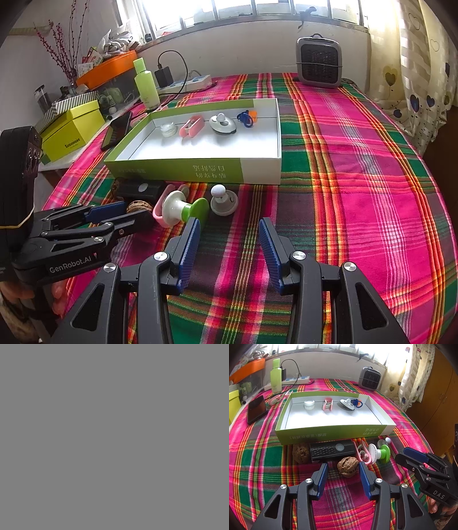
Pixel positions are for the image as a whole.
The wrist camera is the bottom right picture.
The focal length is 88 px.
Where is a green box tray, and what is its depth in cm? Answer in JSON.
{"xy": [329, 433], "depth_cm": 13.7}
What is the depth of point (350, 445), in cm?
13.4
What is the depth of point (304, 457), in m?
0.108
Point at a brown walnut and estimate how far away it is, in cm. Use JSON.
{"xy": [348, 469], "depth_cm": 10.8}
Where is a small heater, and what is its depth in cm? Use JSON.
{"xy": [370, 379], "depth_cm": 36.9}
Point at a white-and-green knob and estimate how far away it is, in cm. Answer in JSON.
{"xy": [380, 452], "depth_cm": 12.8}
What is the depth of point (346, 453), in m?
0.124
